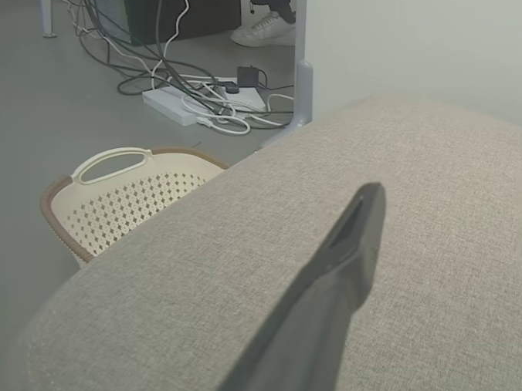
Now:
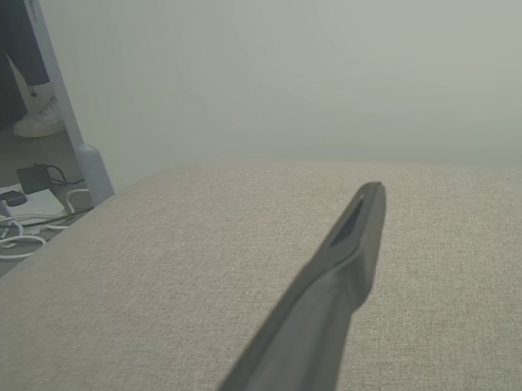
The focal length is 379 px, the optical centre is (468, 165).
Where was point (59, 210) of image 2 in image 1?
[261, 107]
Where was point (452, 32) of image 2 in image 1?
out of view
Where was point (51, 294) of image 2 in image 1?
[341, 153]
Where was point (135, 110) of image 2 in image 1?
[353, 43]
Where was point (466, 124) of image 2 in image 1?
out of view
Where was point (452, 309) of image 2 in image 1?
out of view
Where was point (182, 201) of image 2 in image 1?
[413, 119]
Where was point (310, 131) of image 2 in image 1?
[481, 96]
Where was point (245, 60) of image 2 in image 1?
[450, 23]
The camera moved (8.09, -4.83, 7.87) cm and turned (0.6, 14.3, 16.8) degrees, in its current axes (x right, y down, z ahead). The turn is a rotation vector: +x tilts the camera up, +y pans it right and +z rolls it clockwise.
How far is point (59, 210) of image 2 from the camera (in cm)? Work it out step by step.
In image 1: (261, 107)
Lens distortion: too large to triangulate
Estimated depth ≈ 88.5 cm
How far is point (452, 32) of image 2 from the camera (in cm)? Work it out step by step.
In image 1: out of view, so can't triangulate
Estimated depth ≈ 64.7 cm
